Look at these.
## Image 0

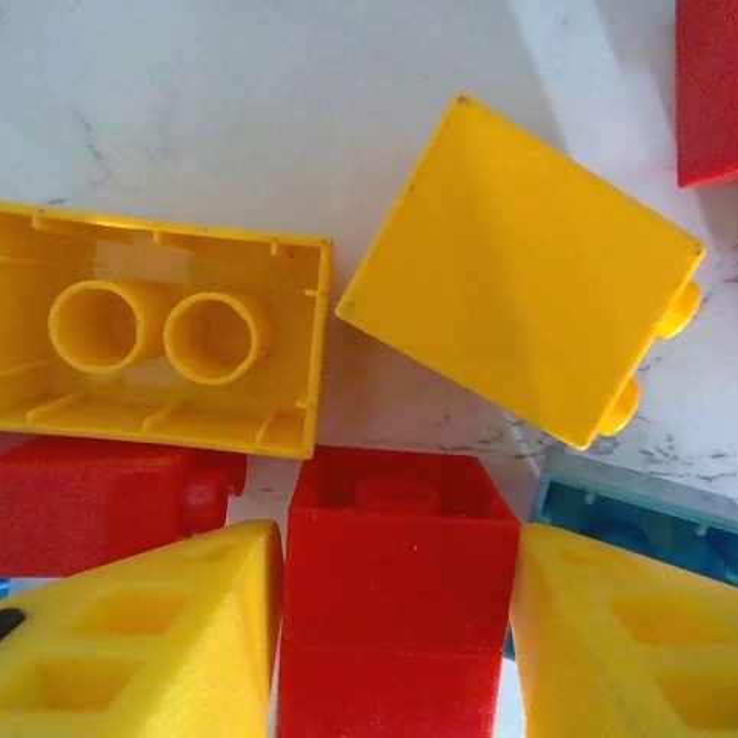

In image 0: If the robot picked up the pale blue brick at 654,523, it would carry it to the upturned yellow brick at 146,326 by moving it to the left in the frame.
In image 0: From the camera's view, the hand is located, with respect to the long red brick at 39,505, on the right.
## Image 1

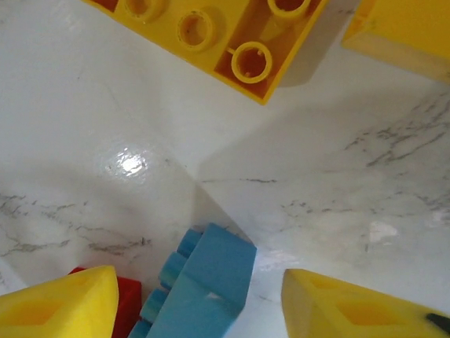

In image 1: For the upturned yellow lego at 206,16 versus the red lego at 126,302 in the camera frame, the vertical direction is up.
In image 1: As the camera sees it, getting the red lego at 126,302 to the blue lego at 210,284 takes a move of 1.2 in right, 0.8 in up and 1.4 in back.
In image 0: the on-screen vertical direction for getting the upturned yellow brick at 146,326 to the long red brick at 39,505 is down
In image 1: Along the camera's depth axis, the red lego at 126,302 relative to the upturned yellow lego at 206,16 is farther.
